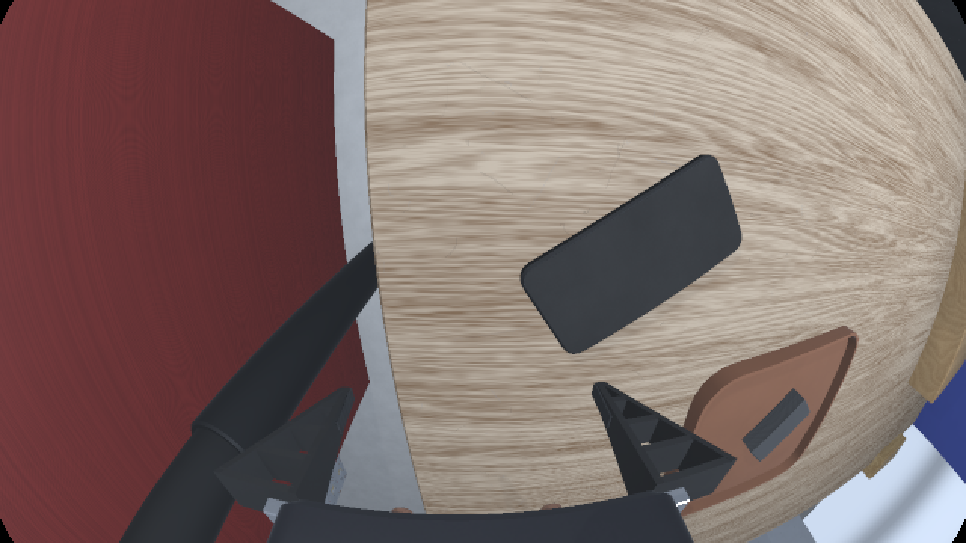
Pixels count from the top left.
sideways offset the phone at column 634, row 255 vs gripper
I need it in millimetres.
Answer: right by 93 mm
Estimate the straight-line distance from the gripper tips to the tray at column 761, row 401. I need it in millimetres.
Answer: 310 mm
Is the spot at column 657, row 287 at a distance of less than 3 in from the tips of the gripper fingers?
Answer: nope
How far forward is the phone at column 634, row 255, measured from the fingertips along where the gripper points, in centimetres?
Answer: 6.7 cm
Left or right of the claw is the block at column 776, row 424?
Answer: right
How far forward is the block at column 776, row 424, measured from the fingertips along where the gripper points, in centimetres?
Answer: 4.3 cm
